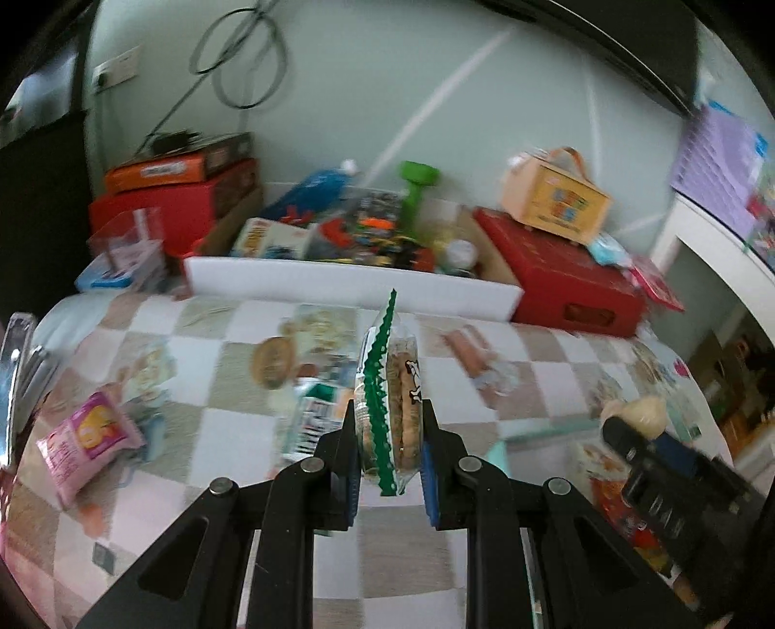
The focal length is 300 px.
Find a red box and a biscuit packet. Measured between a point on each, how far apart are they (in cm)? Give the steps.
Red box: pixel (569, 291), depth ≈ 40.2 cm
Biscuit packet: pixel (388, 396), depth ≈ 9.5 cm
Gap across the image ≈ 29.9 cm
Depth gap = 40.2 − 9.5 = 30.7 cm
Distance = √(gap across the image² + depth gap²) = √(29.9² + 30.7²) = 42.9 cm
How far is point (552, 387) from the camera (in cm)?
27.3
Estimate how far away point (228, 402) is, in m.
0.21
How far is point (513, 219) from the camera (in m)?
0.54
